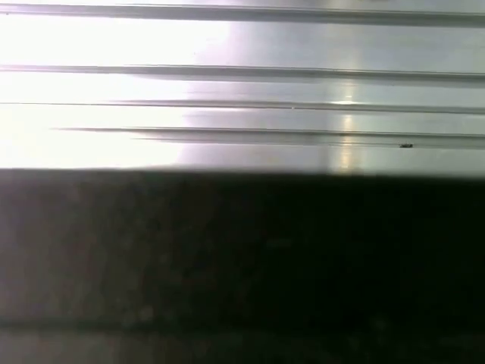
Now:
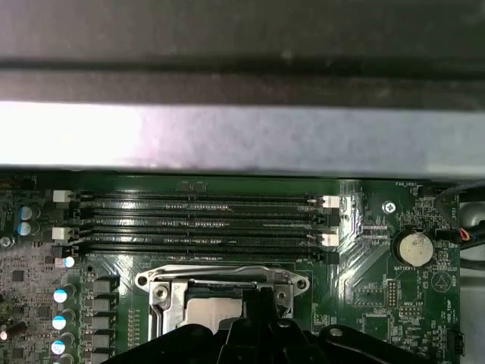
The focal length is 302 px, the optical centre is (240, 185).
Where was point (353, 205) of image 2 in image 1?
hidden
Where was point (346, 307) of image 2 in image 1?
hidden
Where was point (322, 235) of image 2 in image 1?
hidden
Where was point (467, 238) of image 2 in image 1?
out of view
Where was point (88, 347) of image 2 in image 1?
out of view
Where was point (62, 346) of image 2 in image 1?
out of view
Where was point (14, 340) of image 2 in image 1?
out of view
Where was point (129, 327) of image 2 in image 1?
out of view
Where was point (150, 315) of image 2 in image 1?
out of view
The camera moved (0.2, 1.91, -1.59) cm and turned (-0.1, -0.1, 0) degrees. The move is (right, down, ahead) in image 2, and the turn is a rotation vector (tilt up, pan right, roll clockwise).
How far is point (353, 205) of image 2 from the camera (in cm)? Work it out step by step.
Match in image 1: hidden, so can't triangulate
Depth by eye ≈ 18.0 cm
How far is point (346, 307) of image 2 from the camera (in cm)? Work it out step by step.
Match in image 1: hidden, so can't triangulate
Depth by eye ≈ 17.8 cm
